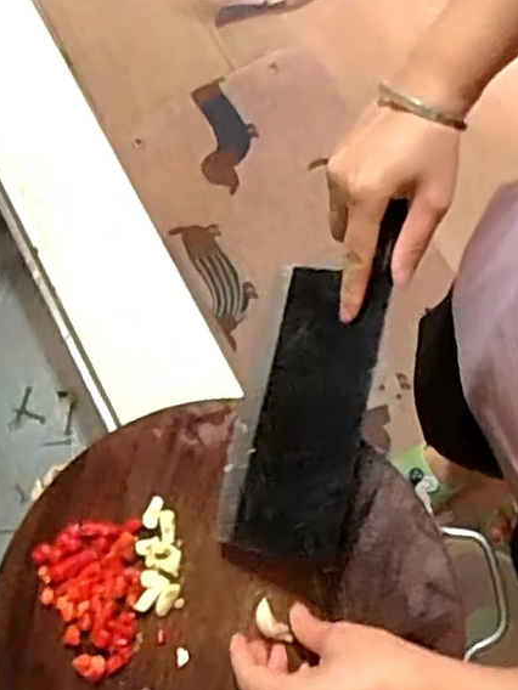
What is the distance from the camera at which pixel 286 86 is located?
1576 millimetres

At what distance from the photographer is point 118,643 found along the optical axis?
1.801 ft

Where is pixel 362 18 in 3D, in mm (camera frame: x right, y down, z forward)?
(207, -633, 1575)

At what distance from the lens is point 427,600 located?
0.532m

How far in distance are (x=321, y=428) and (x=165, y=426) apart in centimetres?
12.3

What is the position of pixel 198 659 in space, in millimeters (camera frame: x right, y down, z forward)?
(-38, 211, 545)

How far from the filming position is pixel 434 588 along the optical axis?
1.752 feet

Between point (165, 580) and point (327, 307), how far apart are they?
0.706 feet

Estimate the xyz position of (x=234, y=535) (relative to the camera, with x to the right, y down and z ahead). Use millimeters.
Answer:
(-15, 127, 540)

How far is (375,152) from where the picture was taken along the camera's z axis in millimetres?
486

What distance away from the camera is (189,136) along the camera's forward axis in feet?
5.364

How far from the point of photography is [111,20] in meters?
1.650

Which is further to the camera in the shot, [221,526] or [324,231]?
[324,231]

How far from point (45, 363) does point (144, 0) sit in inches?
41.46

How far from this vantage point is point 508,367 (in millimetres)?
500

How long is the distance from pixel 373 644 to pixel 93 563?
0.667 ft

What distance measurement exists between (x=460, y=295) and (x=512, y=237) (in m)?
0.094

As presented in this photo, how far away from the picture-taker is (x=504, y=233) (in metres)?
0.571

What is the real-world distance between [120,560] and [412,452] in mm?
833
